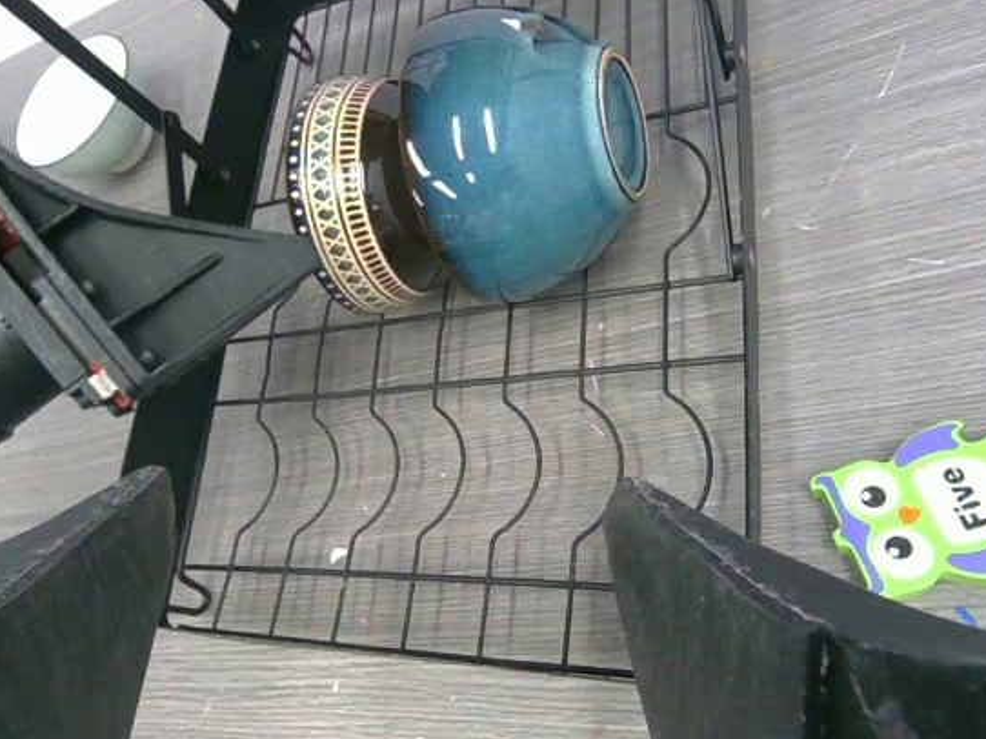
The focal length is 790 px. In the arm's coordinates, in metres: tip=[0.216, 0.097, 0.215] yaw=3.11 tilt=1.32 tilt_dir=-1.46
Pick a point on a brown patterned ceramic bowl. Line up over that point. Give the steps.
Brown patterned ceramic bowl: at (352, 193)
Spot straight below the gripper: (644, 625)
Gap right in the picture ~ -0.072 m
Gap up in the picture ~ 0.164 m
Picture right, in the arm's axes = (cos(yaw), sin(yaw)) = (cos(3.11), sin(3.11)) = (-1.000, 0.032)
Picture up, in the arm's axes = (-sin(yaw), cos(yaw)) = (-0.032, -1.000)
Move = gap right * picture right + gap up * picture up = -0.072 * (-1.000, 0.032) + 0.164 * (-0.032, -1.000) = (0.067, -0.166) m
New position = tip + move = (0.216, 0.097) + (0.067, -0.166) = (0.283, -0.069) m
Distance to move = sqrt(0.067**2 + (-0.166)**2) = 0.179 m
Lined up already (within 0.02 m)? 0.179 >= 0.02, so no
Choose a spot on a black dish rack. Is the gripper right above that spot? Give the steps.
Black dish rack: at (410, 443)
Spot straight below the gripper: (644, 625)
Gap right in the picture ~ -0.103 m
Gap up in the picture ~ 0.095 m
Picture right, in the arm's axes = (cos(yaw), sin(yaw)) = (cos(3.11), sin(3.11)) = (-1.000, 0.032)
Picture up, in the arm's axes = (-sin(yaw), cos(yaw)) = (-0.032, -1.000)
Move = gap right * picture right + gap up * picture up = -0.103 * (-1.000, 0.032) + 0.095 * (-0.032, -1.000) = (0.100, -0.098) m
New position = tip + move = (0.216, 0.097) + (0.100, -0.098) = (0.316, -0.001) m
Distance to move = sqrt(0.100**2 + (-0.098)**2) = 0.140 m
Lined up (within 0.02 m)? 0.140 >= 0.02, so no
